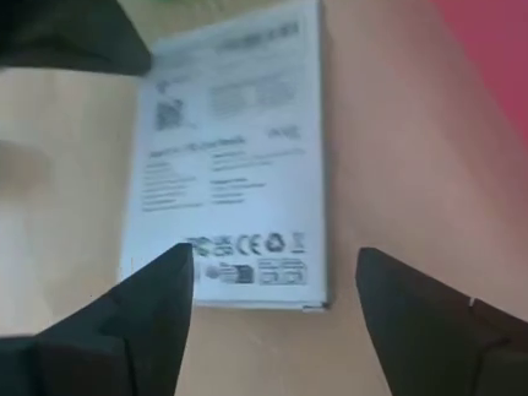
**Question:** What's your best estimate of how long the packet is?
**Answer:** 114 millimetres

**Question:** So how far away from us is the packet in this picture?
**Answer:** 152 millimetres

